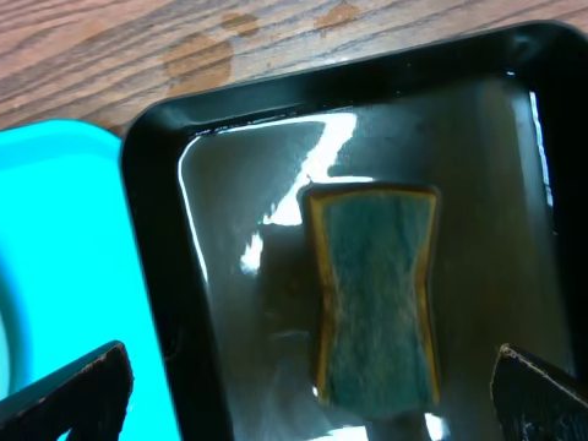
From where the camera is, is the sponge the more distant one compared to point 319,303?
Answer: Nope.
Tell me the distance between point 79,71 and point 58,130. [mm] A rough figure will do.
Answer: 36 mm.
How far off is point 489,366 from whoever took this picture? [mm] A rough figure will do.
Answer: 189 mm.
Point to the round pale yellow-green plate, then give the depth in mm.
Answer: No round pale yellow-green plate in this image.
